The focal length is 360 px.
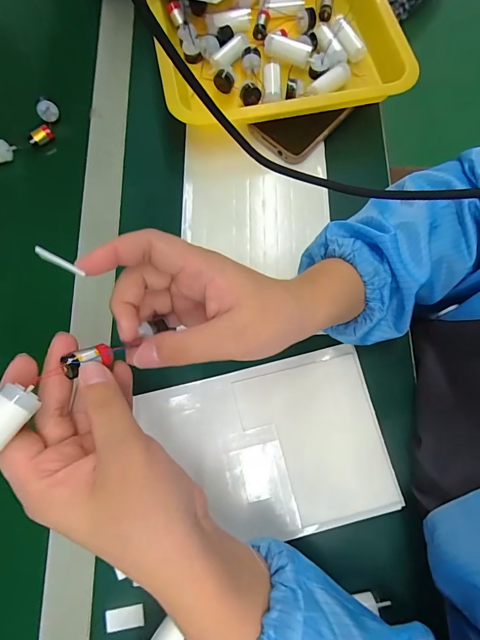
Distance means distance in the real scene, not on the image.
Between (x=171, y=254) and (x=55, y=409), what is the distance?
0.389ft

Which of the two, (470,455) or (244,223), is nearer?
(470,455)

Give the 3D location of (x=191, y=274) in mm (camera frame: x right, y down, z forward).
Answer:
(-31, -29, 228)

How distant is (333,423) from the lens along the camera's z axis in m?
0.329

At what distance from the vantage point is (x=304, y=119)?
15.44 inches

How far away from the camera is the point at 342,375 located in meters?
0.337

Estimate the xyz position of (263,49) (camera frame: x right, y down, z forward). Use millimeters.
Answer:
(26, -296, 399)

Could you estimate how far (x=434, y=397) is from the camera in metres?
0.300

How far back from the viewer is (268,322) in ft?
0.784

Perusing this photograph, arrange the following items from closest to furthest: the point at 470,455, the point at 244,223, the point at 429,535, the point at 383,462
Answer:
the point at 470,455 < the point at 429,535 < the point at 383,462 < the point at 244,223

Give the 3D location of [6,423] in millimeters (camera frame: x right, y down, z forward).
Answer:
(-119, 53, 184)

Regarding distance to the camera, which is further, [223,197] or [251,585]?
[223,197]

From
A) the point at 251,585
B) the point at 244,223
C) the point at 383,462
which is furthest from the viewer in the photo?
the point at 244,223

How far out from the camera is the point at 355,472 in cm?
31.5

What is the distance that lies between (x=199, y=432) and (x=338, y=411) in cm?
13.1

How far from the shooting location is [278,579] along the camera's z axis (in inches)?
8.35

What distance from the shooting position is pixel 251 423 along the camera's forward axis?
0.328 m

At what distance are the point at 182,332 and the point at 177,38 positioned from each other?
1.260 feet

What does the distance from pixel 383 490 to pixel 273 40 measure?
0.470 metres

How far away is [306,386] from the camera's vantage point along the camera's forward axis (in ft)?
1.106

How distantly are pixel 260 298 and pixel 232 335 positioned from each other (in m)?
0.033

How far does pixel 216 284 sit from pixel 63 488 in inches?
5.50

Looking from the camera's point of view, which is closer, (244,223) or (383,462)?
(383,462)
